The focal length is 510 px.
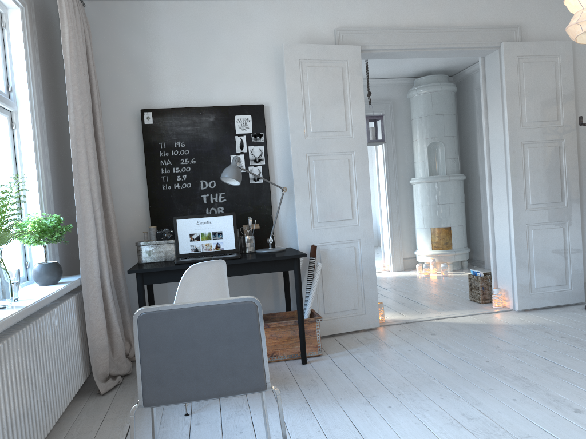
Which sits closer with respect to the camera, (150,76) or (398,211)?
(150,76)

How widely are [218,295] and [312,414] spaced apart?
824 mm

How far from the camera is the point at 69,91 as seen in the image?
2.99 metres

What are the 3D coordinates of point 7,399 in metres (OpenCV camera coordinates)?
(-1.09, 0.66, 1.94)

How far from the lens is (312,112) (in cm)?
401

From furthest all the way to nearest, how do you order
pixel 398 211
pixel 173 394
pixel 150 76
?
pixel 398 211, pixel 150 76, pixel 173 394

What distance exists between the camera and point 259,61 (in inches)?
160

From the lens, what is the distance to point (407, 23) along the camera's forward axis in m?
4.28

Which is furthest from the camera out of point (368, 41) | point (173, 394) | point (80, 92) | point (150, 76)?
point (368, 41)

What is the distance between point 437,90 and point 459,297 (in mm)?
3104

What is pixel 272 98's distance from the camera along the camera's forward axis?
410 centimetres

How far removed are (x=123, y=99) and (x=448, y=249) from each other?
15.8 ft

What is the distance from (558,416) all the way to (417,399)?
673mm

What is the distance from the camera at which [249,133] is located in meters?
4.02

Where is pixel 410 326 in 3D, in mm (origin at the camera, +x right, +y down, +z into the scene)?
(982, 822, 4257)

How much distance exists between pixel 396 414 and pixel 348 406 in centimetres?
27

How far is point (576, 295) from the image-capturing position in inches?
179

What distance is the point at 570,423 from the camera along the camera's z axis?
2323mm

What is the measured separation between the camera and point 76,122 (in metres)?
3.09

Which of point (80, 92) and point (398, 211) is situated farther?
point (398, 211)

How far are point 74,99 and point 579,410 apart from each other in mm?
3242

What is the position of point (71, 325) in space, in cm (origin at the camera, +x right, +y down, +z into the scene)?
(-127, 56, 292)

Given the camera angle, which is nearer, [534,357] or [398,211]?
[534,357]
